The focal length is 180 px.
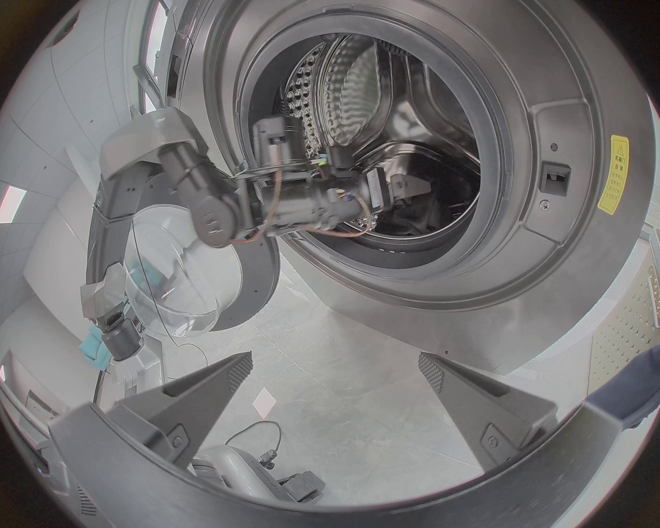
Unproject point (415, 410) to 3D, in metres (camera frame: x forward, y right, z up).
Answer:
(0.334, 0.207, -0.355)

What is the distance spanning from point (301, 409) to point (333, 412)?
0.354 ft

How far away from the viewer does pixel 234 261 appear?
1.132 ft

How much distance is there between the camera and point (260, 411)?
48.3 cm

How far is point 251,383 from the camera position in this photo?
578mm

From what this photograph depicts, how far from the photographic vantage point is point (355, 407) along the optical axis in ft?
1.308

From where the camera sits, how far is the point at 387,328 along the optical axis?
0.449m

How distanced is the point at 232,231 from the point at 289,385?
1.844 ft

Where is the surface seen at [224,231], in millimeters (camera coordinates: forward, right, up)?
(167, -108, 33)

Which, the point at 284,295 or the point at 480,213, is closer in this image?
the point at 480,213

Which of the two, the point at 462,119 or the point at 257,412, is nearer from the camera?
the point at 462,119

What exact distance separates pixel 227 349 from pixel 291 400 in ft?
1.540

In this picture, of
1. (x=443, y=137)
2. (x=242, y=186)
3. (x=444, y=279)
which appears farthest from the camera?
(x=443, y=137)

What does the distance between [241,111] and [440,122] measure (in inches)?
13.57

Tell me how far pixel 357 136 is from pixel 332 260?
13.02 inches

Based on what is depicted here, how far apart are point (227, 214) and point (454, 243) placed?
246 millimetres

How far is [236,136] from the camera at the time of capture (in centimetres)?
20.8

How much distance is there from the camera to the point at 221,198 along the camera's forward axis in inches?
6.19

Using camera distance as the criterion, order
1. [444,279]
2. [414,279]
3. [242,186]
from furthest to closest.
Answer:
1. [414,279]
2. [444,279]
3. [242,186]

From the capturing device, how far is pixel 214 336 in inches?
33.84

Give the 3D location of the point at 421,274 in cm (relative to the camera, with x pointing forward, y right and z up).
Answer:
(21.0, 11.5, -1.3)

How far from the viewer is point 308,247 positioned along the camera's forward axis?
14.60 inches

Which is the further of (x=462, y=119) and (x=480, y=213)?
(x=462, y=119)
